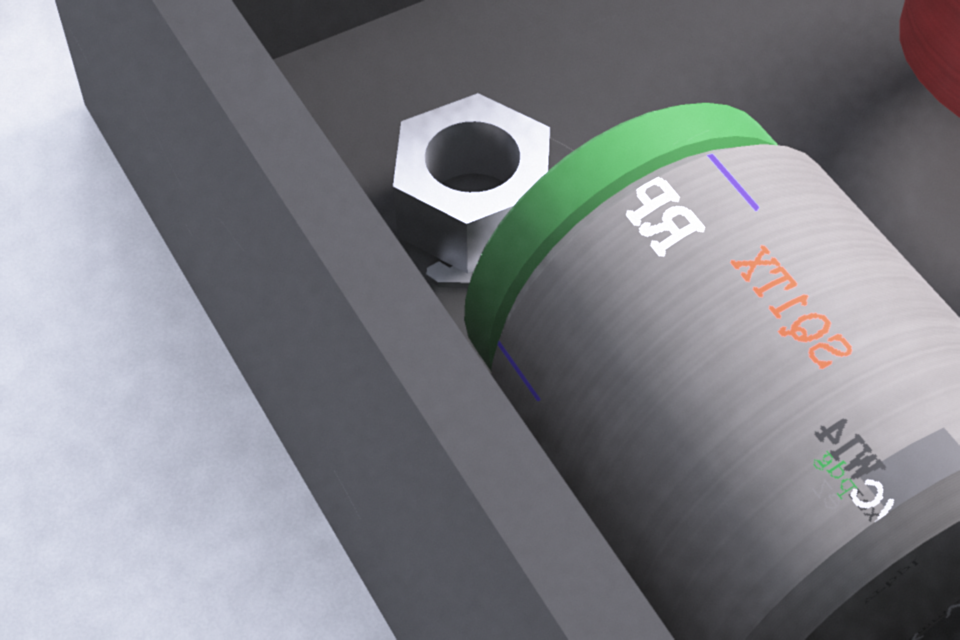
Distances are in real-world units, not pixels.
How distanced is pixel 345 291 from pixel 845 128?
8.80 inches

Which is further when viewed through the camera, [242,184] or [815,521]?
[242,184]

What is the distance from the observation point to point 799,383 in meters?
0.301

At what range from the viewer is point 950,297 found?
42.2 centimetres

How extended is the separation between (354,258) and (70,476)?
14.6 cm

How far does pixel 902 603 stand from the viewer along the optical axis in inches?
12.14

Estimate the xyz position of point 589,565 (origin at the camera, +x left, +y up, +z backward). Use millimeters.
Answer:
(-16, -37, -246)

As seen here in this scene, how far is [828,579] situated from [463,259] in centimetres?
15.9

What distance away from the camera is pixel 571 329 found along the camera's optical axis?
327mm

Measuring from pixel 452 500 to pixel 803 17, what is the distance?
0.868 ft

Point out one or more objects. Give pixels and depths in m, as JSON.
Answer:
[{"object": "nut", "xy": [457, 152], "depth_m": 0.437}]

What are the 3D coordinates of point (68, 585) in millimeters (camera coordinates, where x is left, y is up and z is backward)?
(94, -61, -379)

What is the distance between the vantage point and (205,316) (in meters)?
0.424

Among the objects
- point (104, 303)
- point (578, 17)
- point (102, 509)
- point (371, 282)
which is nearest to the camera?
point (371, 282)

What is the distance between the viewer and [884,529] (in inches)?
11.27

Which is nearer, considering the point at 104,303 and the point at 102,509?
the point at 102,509

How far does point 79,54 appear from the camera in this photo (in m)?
0.437

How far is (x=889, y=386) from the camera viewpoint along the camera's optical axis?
29.9cm
